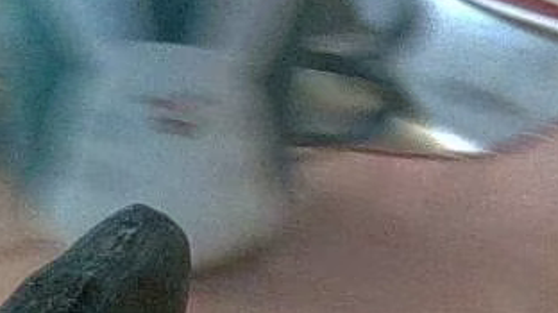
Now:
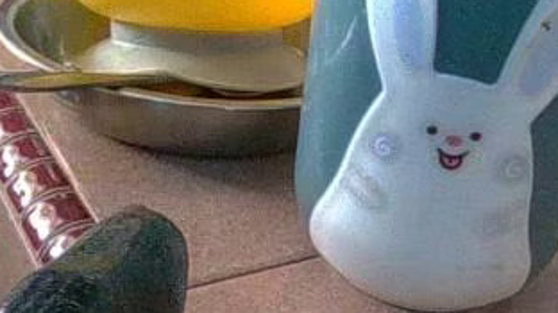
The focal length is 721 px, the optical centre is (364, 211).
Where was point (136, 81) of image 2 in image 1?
out of view
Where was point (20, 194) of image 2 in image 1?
out of view
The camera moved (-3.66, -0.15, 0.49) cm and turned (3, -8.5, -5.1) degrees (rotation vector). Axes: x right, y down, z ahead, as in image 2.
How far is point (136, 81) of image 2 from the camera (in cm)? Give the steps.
Match in image 1: out of view, so can't triangulate
Estimated depth ≈ 23.0 cm
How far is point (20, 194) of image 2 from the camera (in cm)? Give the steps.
Match in image 1: out of view, so can't triangulate
Estimated depth ≈ 21.9 cm
